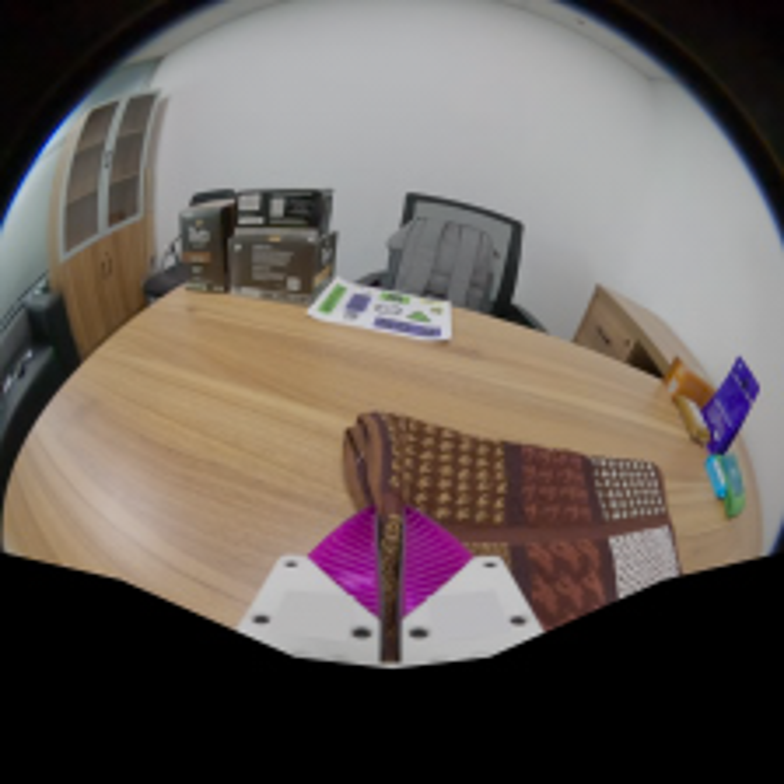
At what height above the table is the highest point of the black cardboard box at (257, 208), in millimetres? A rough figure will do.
approximately 155 mm
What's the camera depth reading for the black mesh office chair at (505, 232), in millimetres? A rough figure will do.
approximately 876 mm
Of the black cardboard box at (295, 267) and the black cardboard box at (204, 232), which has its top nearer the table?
the black cardboard box at (295, 267)
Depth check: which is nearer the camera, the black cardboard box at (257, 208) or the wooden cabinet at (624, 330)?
the black cardboard box
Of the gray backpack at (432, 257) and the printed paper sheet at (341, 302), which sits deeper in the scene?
the gray backpack
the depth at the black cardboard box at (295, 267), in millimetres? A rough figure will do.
approximately 377 mm
